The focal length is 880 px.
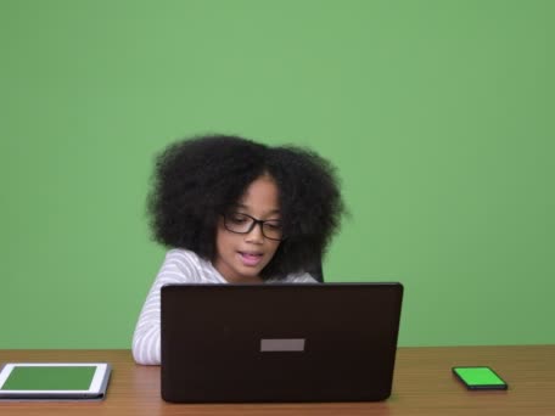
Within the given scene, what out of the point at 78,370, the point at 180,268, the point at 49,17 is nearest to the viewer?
the point at 78,370

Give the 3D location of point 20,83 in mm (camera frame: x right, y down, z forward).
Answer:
(-990, -480, 3390)

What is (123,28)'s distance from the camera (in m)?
3.42

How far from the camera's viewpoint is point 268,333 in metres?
1.68

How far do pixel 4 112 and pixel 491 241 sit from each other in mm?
2028

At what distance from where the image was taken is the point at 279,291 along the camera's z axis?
1.65m

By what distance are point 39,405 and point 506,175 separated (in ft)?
8.02

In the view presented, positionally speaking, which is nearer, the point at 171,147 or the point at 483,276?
the point at 171,147

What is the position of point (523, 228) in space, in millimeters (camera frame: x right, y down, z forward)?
(1036, 84, 3692)

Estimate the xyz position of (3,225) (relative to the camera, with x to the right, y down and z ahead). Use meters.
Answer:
(-1.07, 0.07, 3.44)

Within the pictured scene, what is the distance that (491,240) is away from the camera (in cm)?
367

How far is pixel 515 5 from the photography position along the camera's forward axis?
142 inches

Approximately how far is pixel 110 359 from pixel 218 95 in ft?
5.41

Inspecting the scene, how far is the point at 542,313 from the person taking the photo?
3761mm

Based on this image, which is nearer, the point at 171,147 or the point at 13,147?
the point at 171,147

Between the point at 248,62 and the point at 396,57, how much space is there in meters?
0.60

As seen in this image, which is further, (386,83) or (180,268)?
(386,83)

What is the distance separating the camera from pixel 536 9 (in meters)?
3.62

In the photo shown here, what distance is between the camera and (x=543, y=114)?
3.67 m

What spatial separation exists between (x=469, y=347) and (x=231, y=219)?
0.69m

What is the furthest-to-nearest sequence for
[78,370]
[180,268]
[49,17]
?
[49,17] → [180,268] → [78,370]

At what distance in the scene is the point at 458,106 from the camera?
3611 millimetres

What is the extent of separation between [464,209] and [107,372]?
2099 millimetres
